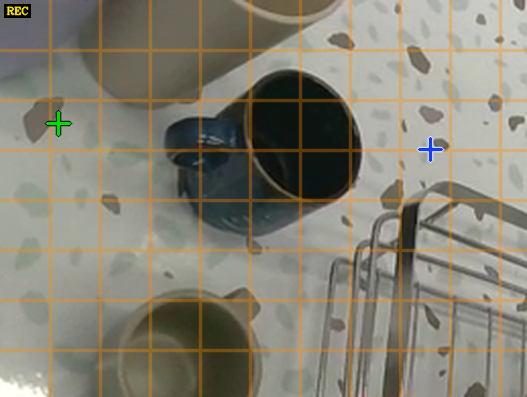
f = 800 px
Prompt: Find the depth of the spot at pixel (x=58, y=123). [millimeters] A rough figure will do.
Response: Approximately 400 millimeters.

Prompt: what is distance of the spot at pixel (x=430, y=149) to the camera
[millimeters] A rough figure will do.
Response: Approximately 518 millimeters.

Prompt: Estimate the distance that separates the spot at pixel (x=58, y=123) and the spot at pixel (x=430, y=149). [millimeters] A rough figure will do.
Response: Approximately 237 millimeters.

